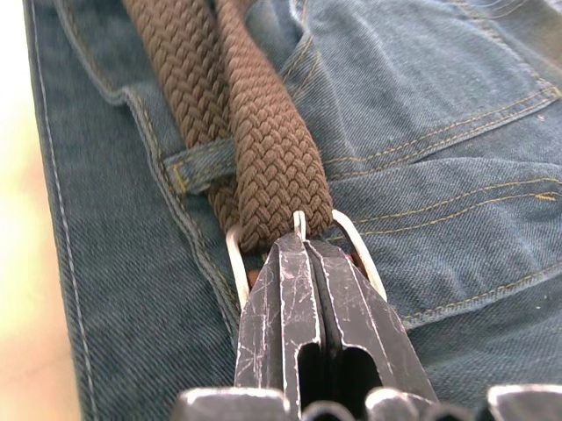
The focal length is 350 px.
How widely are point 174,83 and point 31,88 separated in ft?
0.174

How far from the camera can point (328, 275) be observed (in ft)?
0.246

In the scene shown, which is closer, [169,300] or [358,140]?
[169,300]

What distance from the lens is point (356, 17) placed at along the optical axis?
19.1cm

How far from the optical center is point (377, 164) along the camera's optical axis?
14.2 centimetres

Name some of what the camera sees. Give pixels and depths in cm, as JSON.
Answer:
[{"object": "belt", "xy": [272, 150], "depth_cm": 10.4}, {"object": "silver buckle", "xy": [236, 263], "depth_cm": 9.8}]

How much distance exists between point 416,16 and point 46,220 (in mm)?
227

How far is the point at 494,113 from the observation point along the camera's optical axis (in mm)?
182

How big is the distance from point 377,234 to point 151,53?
0.338ft

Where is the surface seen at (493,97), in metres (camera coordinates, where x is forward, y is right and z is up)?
(0.190, 0.118, 0.061)

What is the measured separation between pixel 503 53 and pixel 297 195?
0.655 feet

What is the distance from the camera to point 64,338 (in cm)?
8.9

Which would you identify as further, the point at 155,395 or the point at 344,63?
the point at 344,63

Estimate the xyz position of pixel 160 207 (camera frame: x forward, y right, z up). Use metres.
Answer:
(0.109, -0.038, 0.000)

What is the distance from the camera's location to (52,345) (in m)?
0.087

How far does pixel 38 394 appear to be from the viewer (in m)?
0.082

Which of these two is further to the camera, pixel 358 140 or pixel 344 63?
pixel 344 63

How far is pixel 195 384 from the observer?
3.44 inches
